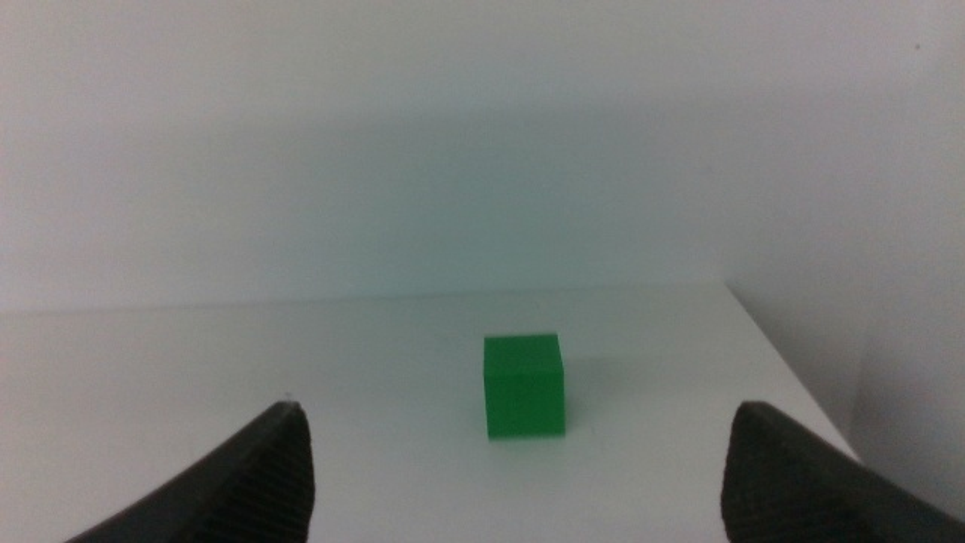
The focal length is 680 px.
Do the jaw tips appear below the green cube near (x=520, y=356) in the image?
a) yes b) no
a
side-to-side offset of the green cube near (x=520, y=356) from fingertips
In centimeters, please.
1.7 cm to the right
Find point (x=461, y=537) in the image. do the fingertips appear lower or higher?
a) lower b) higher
b
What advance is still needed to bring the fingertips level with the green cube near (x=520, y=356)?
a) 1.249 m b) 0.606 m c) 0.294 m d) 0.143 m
c
